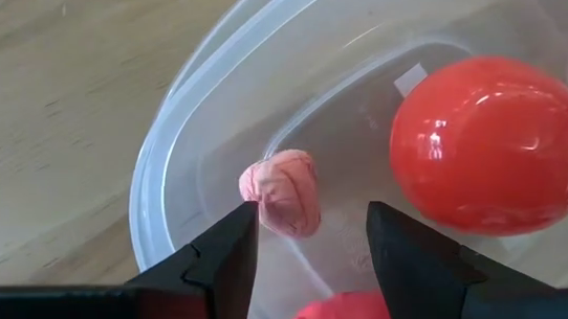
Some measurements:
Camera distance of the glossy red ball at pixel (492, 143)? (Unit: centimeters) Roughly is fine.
9 centimeters.
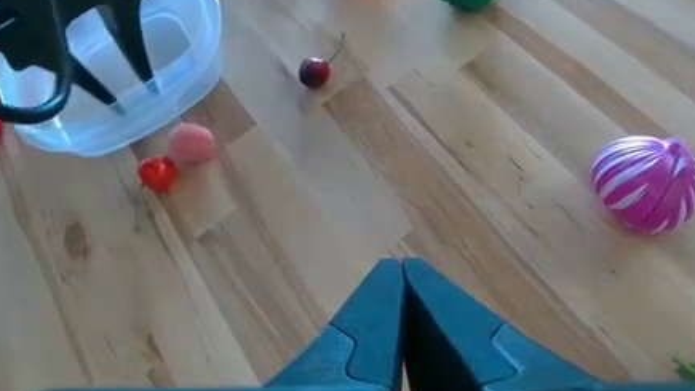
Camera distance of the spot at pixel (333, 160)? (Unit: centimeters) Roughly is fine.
36 centimeters.
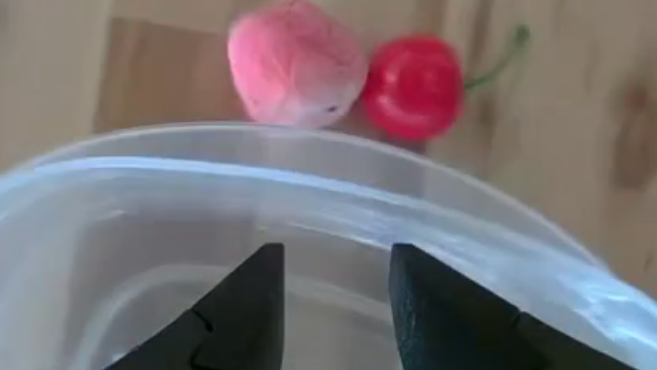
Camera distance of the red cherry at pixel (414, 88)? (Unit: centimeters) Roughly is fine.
13 centimeters.
